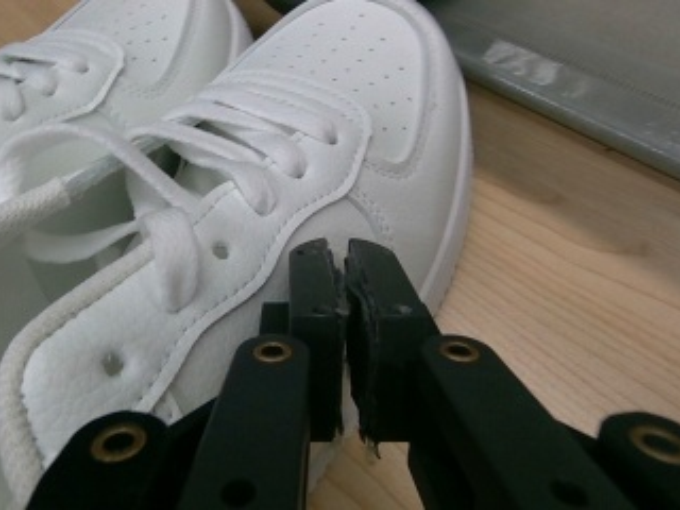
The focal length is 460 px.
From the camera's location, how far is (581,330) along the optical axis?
0.538 feet

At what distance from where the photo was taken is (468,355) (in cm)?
7.3

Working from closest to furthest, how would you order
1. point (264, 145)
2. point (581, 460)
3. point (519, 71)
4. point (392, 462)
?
point (581, 460) → point (264, 145) → point (392, 462) → point (519, 71)

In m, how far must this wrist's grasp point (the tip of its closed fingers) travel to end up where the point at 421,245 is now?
0.038

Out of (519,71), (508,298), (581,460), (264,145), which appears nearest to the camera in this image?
(581,460)

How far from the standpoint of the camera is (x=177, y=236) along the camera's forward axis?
88 mm

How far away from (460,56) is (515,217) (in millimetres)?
85

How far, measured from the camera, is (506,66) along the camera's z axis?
21.2 cm

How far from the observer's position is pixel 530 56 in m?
0.214

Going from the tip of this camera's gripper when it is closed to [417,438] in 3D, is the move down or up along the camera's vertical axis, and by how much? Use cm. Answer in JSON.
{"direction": "down", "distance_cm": 2.3}

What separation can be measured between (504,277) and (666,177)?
2.98 inches

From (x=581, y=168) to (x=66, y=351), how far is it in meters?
0.191

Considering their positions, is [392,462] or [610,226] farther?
[610,226]

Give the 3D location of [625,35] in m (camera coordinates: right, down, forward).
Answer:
(0.125, -0.097, 0.214)

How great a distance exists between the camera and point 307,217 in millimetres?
108

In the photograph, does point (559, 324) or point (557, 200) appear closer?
point (559, 324)

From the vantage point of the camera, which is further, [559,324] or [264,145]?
[559,324]

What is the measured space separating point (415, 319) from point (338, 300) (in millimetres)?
14

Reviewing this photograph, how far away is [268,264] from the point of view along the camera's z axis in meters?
0.097

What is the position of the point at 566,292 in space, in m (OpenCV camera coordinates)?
(0.080, 0.013, 0.170)

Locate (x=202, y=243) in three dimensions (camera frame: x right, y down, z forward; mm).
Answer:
(-28, -2, 93)

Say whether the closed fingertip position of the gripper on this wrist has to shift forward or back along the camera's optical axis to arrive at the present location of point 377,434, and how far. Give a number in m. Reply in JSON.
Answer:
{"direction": "back", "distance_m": 0.034}

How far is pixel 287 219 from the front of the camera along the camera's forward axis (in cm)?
10.5

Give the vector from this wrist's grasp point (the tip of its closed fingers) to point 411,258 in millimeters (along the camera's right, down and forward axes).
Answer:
(21, -5, 23)

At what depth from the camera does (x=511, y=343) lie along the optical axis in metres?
0.164

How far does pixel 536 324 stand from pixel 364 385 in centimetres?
10.8
